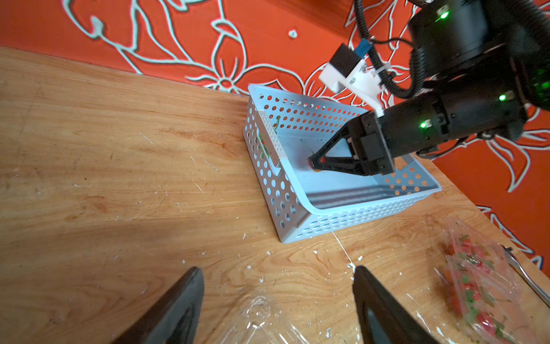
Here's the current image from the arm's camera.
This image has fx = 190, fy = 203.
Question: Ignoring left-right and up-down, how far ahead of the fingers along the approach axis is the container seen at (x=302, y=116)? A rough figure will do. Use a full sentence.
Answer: Along the gripper's pointing direction, the container seen at (x=302, y=116) lies ahead of the fingertips by 29 centimetres.

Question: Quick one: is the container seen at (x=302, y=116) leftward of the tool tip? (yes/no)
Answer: No.

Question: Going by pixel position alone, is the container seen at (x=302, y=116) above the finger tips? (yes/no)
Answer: Yes.

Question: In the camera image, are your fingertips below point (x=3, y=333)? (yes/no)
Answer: No.

